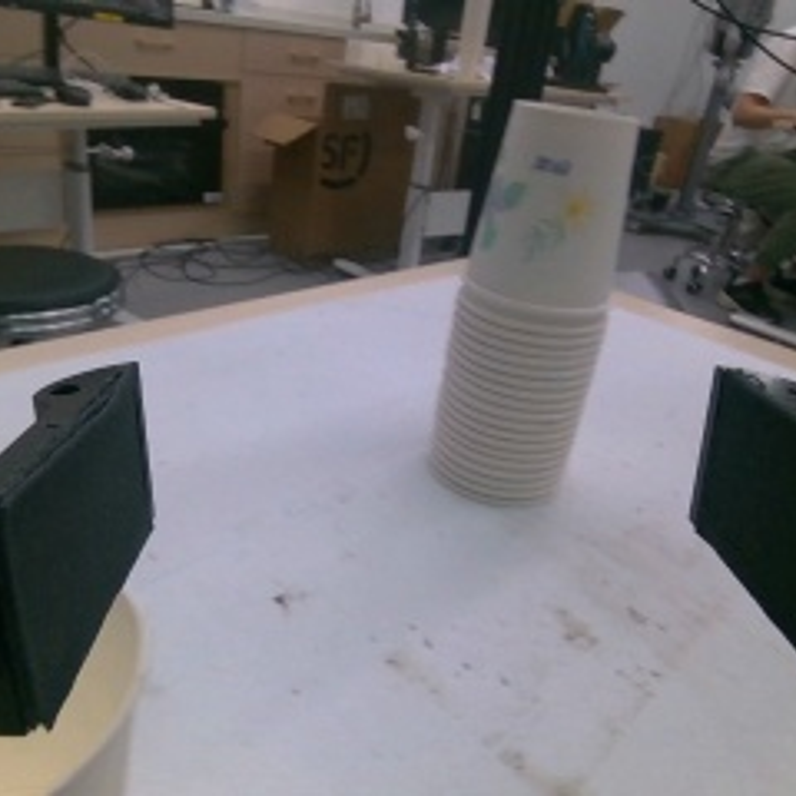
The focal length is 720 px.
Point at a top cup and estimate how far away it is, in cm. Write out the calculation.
Location: (545, 247)
Opposite edges: (534, 303), (573, 112)
Size in the image = √((573 − 534)² + (303 − 112)²) = 195 px
True size ≈ 7.8 cm
Depth = focal length × true size ÷ size in the image = 720 × 7.8 ÷ 195 = 28.8 cm
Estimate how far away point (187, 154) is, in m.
2.734
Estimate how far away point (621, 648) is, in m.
0.280
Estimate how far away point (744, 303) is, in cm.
288.1
